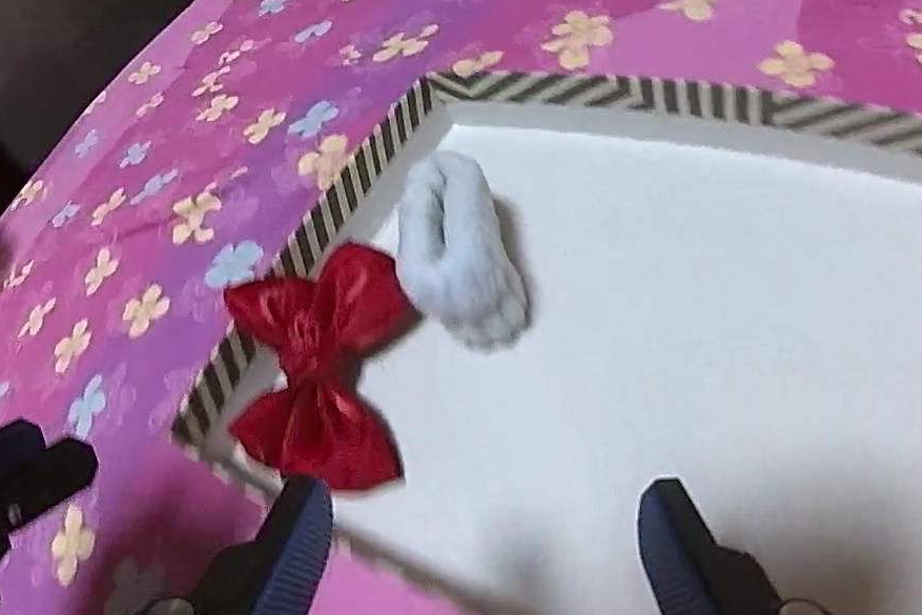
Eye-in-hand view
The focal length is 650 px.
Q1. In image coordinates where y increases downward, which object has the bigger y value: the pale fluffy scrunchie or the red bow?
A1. The red bow

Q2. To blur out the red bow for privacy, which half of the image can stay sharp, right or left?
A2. Right

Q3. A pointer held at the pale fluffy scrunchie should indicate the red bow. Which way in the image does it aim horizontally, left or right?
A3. Left

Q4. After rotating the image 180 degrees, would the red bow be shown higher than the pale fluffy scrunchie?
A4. Yes

